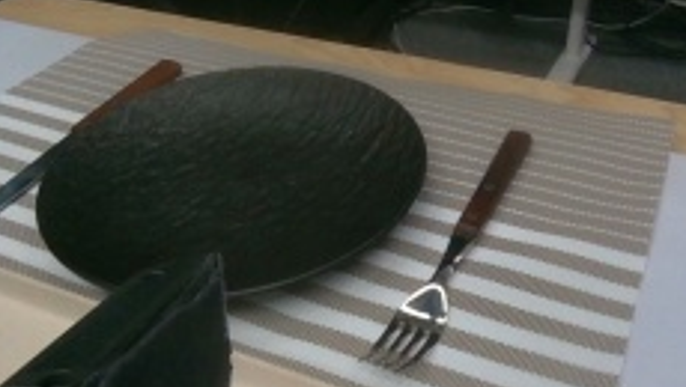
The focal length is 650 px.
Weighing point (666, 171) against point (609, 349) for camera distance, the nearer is point (609, 349).
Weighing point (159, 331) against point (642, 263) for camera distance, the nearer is point (159, 331).
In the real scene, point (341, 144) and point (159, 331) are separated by 32 centimeters, point to point.
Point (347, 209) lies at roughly 34 centimeters from the camera.
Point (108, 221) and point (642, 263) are 28 centimeters apart.
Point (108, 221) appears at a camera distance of 35 centimeters.
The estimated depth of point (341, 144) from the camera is 39 centimeters.
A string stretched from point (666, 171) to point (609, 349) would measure 15 centimeters.
